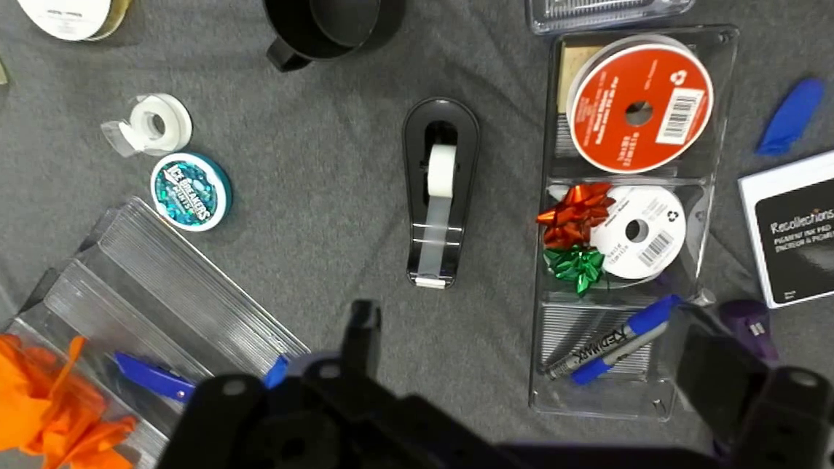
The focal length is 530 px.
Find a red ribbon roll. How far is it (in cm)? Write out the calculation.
Pixel: (635, 135)
Edge pixels: (629, 44), (650, 169)
Apparent size = sqrt((650 - 629)^2 + (169 - 44)^2) = 127 px
Actual size ≈ 9.9 cm
Depth = focal length * actual size / apparent size = 530 * 9.9 / 127 = 41.3 cm
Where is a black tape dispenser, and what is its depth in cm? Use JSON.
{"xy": [441, 192], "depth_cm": 43.9}
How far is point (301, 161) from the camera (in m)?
0.514
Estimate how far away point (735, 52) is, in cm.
41.8
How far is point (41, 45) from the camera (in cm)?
51.6
